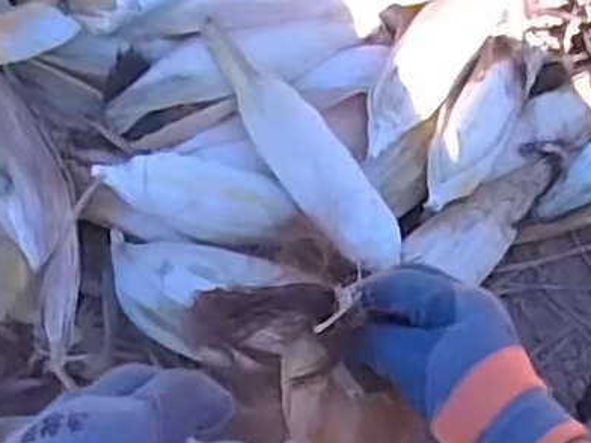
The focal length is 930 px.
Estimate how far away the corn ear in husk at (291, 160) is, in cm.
73.7
